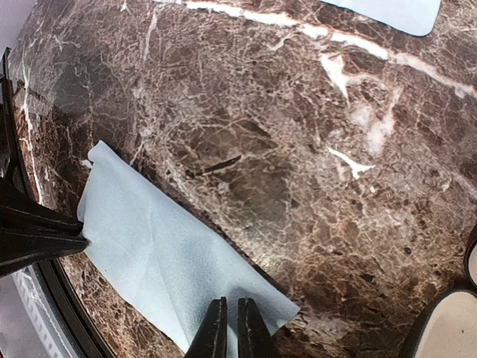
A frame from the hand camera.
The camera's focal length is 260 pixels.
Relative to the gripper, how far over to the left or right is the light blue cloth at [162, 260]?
Left 3.2 cm

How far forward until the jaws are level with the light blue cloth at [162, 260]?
2.1 cm

